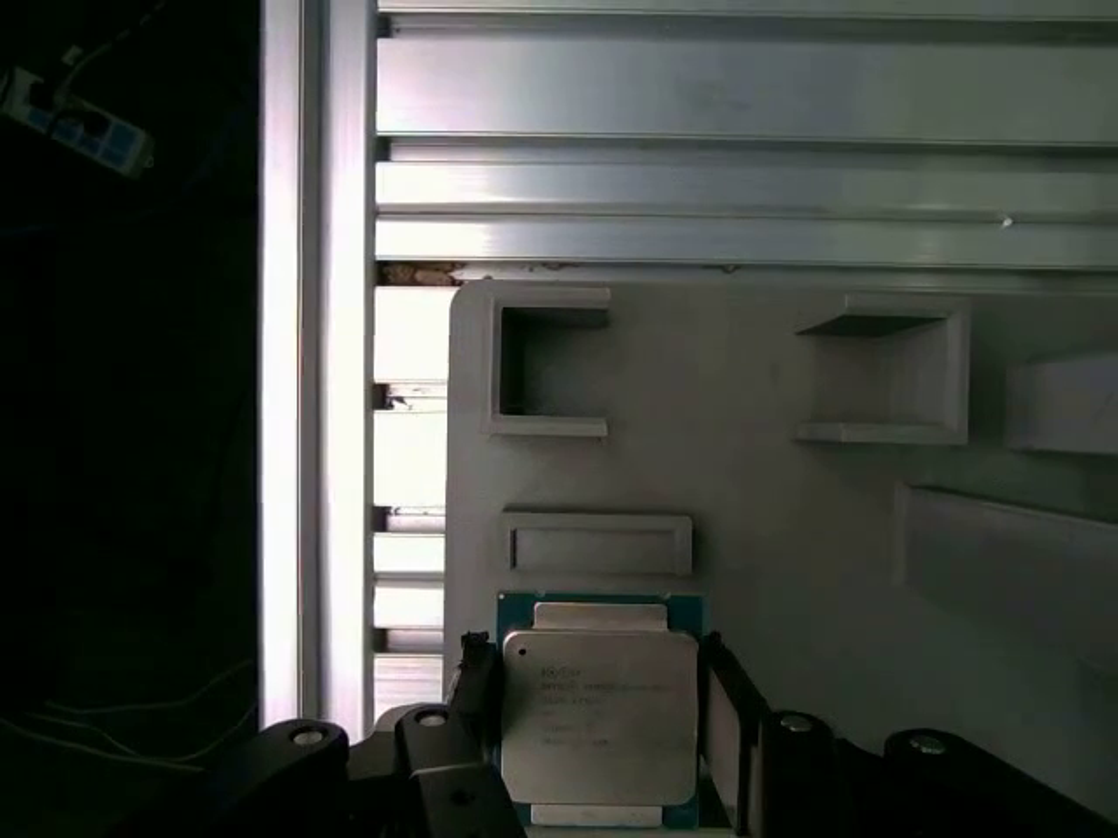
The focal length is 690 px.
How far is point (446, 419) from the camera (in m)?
0.22
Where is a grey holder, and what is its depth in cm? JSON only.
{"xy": [891, 350], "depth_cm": 20.7}
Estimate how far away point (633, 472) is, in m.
0.22
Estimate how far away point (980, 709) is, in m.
0.22
